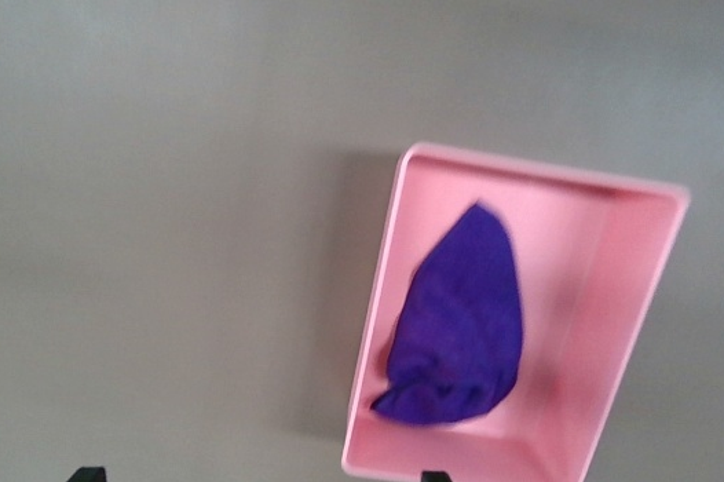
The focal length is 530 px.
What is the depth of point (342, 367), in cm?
60.7
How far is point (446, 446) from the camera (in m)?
0.59
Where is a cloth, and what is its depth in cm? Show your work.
Pixel: (456, 322)
Edges: (433, 426), (498, 216)
Span in the image = sqrt((498 - 433)^2 + (426 - 216)^2) = 220 px
Physical span: about 23.8 cm
Distance = focal length * physical span / span in the image = 530 * 23.8 / 220 = 57.3 cm
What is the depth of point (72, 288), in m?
0.59
